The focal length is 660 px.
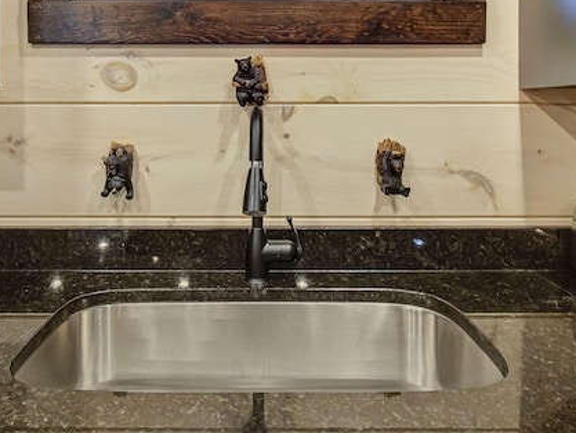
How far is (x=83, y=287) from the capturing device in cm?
129

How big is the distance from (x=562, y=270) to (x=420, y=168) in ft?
1.24

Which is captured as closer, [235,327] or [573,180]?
[235,327]

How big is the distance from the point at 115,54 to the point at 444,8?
71 cm

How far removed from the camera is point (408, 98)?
146cm

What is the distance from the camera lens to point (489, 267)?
4.84ft

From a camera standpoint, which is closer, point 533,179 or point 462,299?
point 462,299

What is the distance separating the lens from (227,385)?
124 centimetres

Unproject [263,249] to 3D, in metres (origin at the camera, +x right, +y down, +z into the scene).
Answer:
(-0.05, 0.07, 1.32)

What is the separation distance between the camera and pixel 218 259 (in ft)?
4.68

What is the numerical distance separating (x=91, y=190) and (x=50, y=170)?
3.9 inches

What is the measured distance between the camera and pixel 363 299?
4.23 feet

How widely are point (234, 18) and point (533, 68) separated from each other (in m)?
0.63

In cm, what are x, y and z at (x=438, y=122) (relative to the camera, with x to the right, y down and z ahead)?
(33, -20, 147)

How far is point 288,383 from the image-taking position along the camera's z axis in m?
1.25

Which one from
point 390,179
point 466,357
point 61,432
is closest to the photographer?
point 61,432

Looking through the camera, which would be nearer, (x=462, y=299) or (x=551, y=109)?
(x=462, y=299)

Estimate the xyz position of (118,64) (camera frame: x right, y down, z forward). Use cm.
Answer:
(-37, -33, 141)

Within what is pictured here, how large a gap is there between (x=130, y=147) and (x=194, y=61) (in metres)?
0.23

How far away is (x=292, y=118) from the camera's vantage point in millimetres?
1446

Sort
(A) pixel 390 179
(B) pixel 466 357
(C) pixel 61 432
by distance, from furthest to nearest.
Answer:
1. (A) pixel 390 179
2. (B) pixel 466 357
3. (C) pixel 61 432

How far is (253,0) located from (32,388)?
97 centimetres

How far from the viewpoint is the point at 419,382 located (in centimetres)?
124
